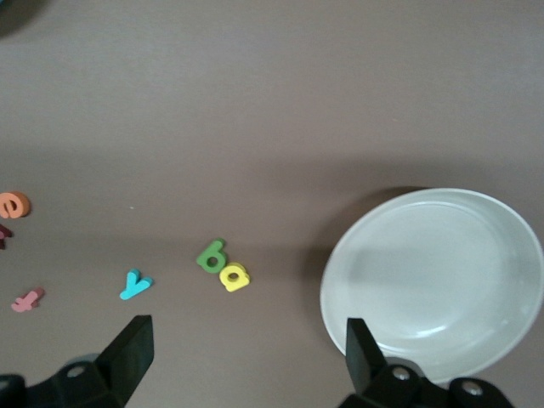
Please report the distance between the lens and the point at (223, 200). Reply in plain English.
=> The camera is separated from the point at (223, 200) by 30.5 cm.
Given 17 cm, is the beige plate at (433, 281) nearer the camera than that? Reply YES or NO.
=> NO.
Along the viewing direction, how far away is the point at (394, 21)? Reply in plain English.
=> The point at (394, 21) is at a depth of 26.1 cm.
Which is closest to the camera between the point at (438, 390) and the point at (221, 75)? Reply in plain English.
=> Depth-wise, of the point at (438, 390) and the point at (221, 75), the nearer is the point at (438, 390).
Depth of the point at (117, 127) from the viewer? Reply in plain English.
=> From where the picture was taken, the point at (117, 127) is about 29.1 cm away.
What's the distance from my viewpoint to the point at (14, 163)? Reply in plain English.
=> The estimated depth of the point at (14, 163) from the camera is 30.3 cm.
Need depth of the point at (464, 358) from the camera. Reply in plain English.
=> The camera depth at the point at (464, 358) is 32.5 cm.
